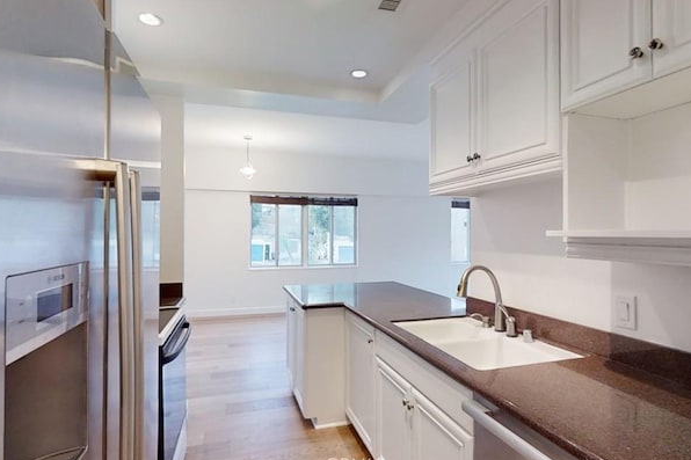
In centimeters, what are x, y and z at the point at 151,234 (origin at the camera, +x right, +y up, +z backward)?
(-66, -2, -124)

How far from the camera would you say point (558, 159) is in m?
1.37

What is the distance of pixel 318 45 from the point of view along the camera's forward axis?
239 cm

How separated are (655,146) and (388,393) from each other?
158cm

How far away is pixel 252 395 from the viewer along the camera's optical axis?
10.5ft

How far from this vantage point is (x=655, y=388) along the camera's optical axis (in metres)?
1.20

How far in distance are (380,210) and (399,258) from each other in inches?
39.1

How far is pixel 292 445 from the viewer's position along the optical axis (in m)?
2.47

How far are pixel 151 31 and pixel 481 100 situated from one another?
1.97m

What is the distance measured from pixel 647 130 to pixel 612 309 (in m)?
0.68

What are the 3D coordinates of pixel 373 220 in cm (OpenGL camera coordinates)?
(52, 17, -688)

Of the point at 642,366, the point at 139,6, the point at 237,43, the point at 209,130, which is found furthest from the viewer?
the point at 209,130

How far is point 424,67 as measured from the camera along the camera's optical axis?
243cm

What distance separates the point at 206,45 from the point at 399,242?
5.25 metres

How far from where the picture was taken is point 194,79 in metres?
2.72

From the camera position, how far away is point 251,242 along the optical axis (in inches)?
246

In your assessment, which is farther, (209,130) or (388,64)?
(209,130)

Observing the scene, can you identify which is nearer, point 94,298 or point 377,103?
point 94,298

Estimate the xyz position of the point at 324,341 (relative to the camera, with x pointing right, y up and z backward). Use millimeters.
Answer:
(-154, -790, -2632)

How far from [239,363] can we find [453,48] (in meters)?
3.57

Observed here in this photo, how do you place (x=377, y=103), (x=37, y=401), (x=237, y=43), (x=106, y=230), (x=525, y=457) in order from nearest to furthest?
(x=37, y=401) < (x=106, y=230) < (x=525, y=457) < (x=237, y=43) < (x=377, y=103)

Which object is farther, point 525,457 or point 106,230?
point 525,457

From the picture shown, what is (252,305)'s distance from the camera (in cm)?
619
